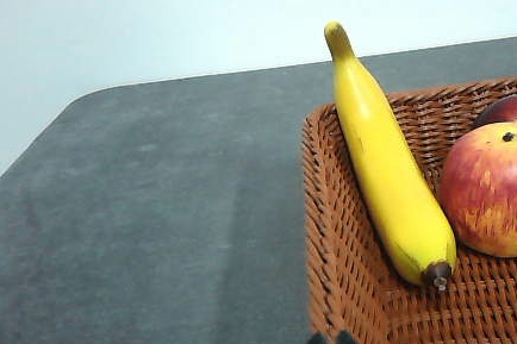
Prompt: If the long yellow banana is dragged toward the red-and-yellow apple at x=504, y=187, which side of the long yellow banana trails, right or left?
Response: left

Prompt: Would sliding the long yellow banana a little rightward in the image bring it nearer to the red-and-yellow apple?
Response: yes

